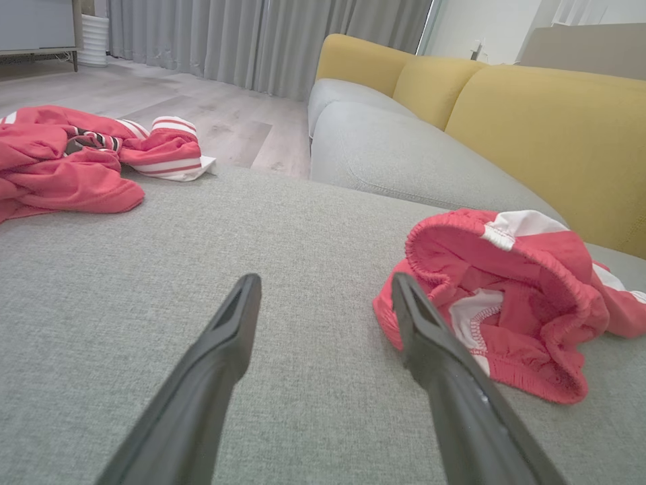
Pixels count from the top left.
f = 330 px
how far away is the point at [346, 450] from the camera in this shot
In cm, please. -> 15.4 centimetres
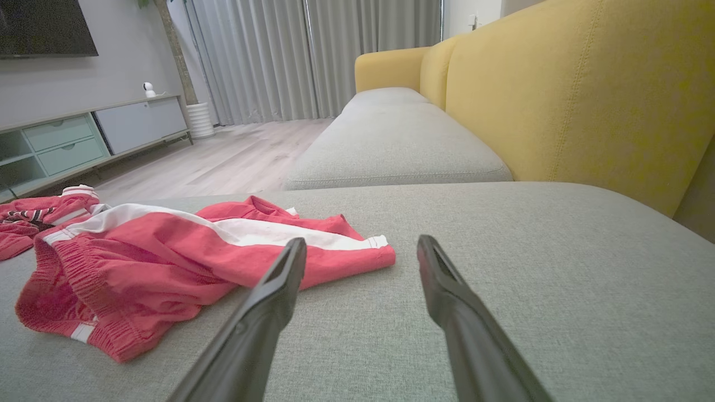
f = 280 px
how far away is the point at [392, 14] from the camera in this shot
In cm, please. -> 309.8 centimetres
